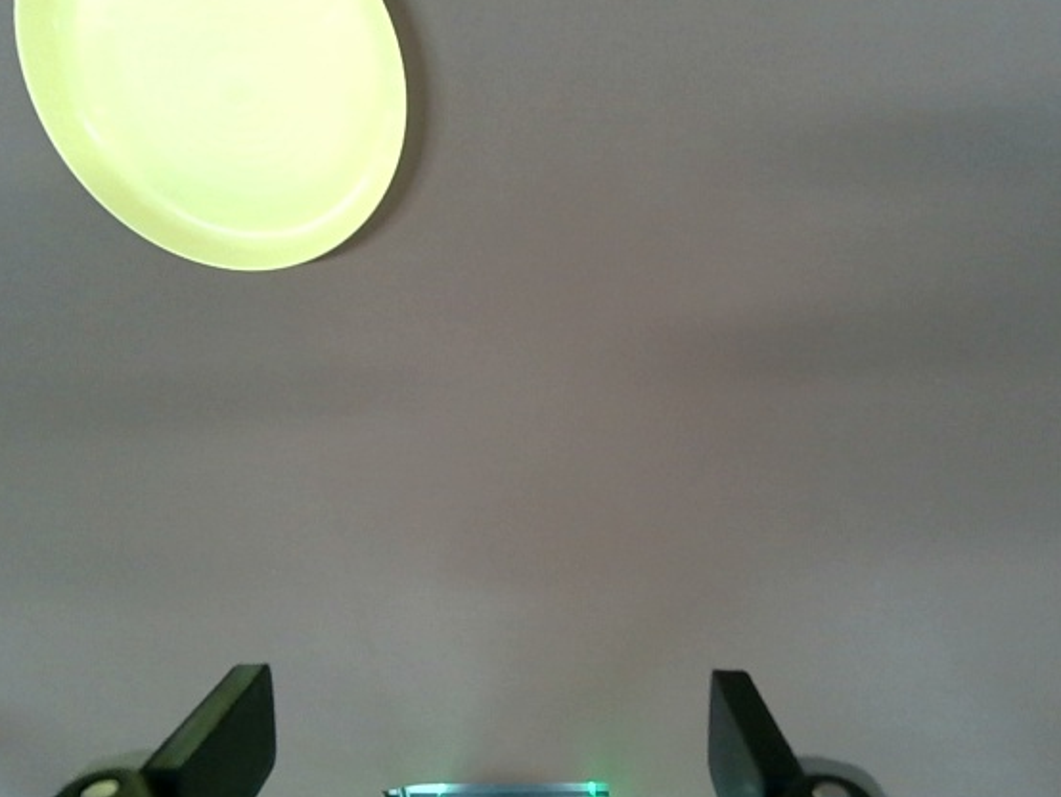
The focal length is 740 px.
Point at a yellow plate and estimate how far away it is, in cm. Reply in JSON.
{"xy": [219, 94], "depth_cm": 36.6}
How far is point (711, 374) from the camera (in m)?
0.438
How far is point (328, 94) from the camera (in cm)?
36.3
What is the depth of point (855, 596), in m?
0.521
